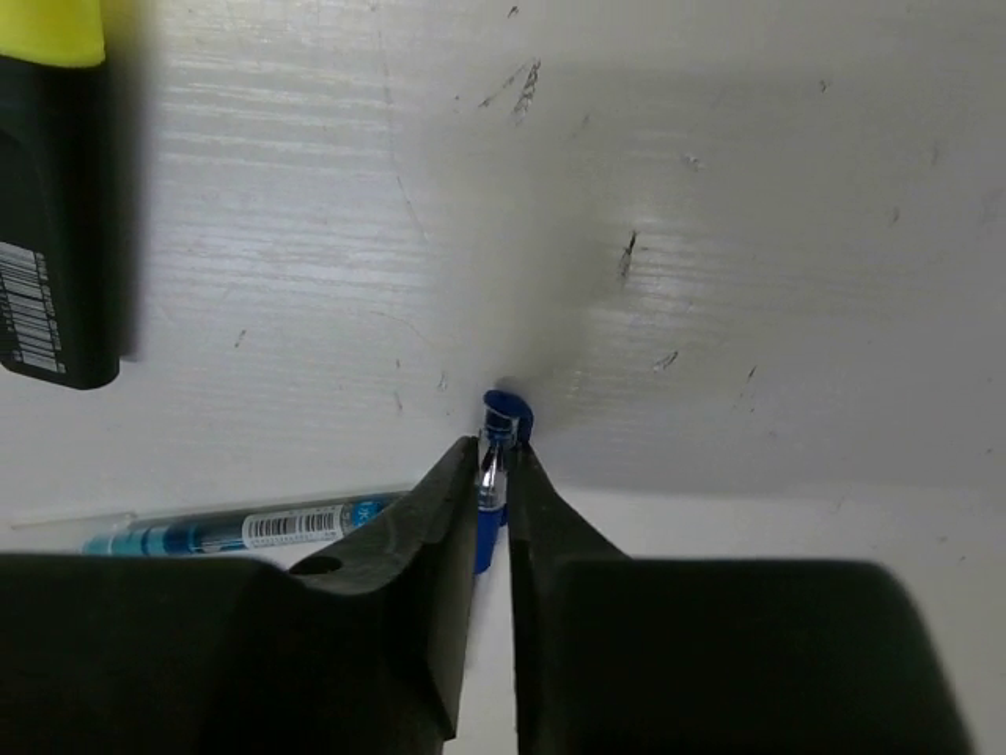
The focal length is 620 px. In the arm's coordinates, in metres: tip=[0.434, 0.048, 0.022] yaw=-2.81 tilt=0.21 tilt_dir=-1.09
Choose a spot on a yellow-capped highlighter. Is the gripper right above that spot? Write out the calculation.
Yellow-capped highlighter: pixel (57, 260)
Going straight down, the gripper lands at: (494, 430)
Offset right in the image ≈ -0.077 m
Offset up in the image ≈ 0.055 m
Image right, in the arm's axes = (cos(yaw), sin(yaw)) = (cos(-2.81), sin(-2.81)) = (-0.946, -0.326)
Image up, in the arm's axes = (-sin(yaw), cos(yaw)) = (0.326, -0.946)
Move = offset right × image right + offset up × image up = -0.077 × (-0.946, -0.326) + 0.055 × (0.326, -0.946) = (0.091, -0.027) m
New position = tip + move = (0.434, 0.048) + (0.091, -0.027) = (0.525, 0.021) m
Length of the move = √(0.091² + (-0.027)²) = 0.095 m
Lined up (within 0.02 m)? 0.095 ≥ 0.02, so no
